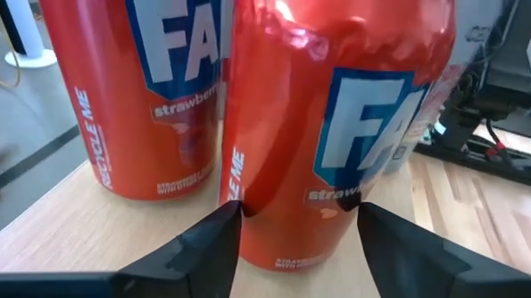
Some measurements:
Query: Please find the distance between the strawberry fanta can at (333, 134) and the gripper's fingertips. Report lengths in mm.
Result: Something like 46 mm.
